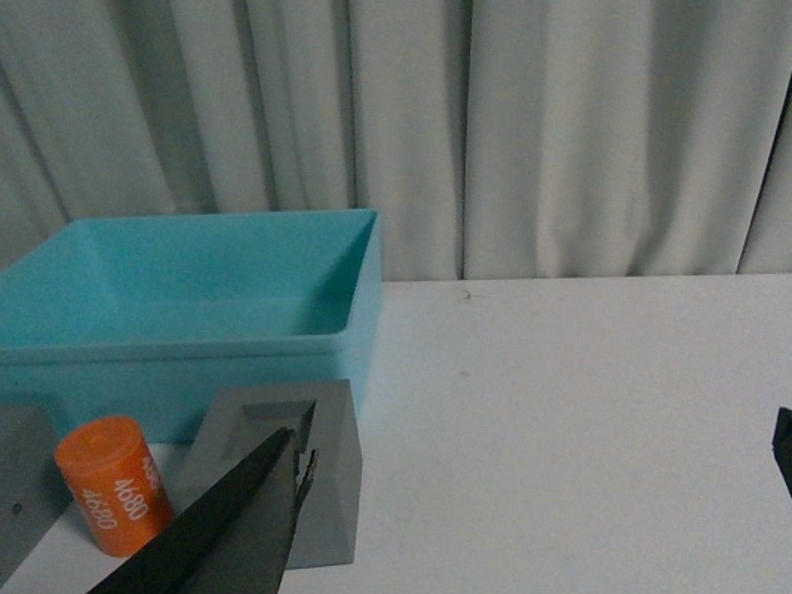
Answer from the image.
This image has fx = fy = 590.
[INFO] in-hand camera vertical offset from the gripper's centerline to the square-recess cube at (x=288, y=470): down: 0.2 cm
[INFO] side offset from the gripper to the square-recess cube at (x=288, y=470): left: 3.7 cm
